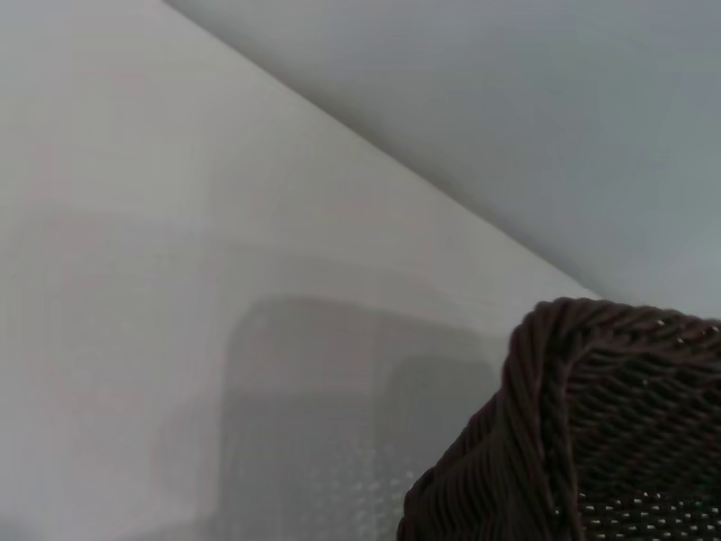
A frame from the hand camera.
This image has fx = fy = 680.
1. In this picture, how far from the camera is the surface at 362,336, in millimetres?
311 millimetres
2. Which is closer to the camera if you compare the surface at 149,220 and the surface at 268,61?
the surface at 149,220
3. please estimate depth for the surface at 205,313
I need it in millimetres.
260 millimetres
